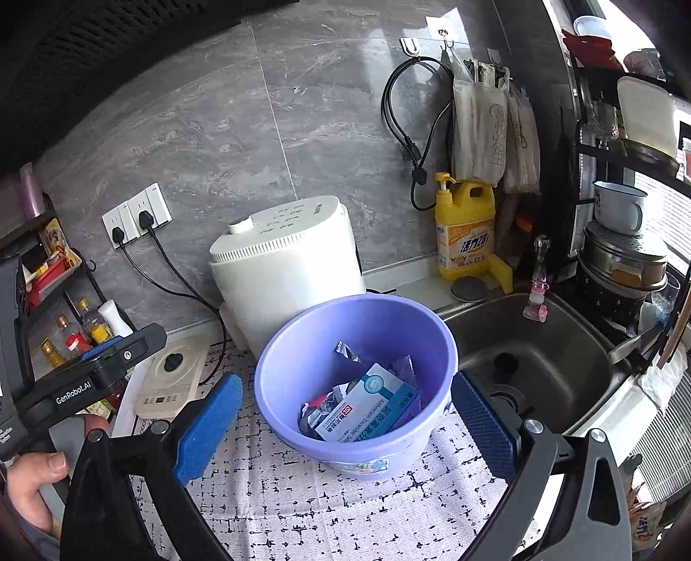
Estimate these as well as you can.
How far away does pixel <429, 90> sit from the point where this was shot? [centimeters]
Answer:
Roughly 40.3 centimeters.
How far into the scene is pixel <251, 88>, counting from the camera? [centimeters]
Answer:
Roughly 35.3 centimeters.
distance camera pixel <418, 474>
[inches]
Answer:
Roughly 10.6 inches.
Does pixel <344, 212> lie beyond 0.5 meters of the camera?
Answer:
No.
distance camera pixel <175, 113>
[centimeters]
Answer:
Roughly 33.6 centimeters.
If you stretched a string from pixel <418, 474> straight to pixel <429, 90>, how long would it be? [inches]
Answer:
Roughly 26.2 inches.
